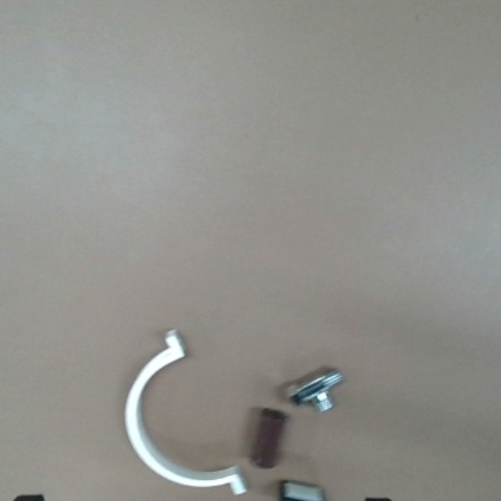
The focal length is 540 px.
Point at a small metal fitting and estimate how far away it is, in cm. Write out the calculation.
Pixel: (309, 388)
Edges: (307, 403), (319, 369)
Apparent size = √((319 - 307)² + (403 - 369)²) = 36 px
True size ≈ 4.1 cm
Depth = focal length × true size / apparent size = 540 × 4.1 / 36 = 61.5 cm
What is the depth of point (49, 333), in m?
0.594
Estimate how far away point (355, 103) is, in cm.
54.3
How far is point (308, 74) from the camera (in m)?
0.537
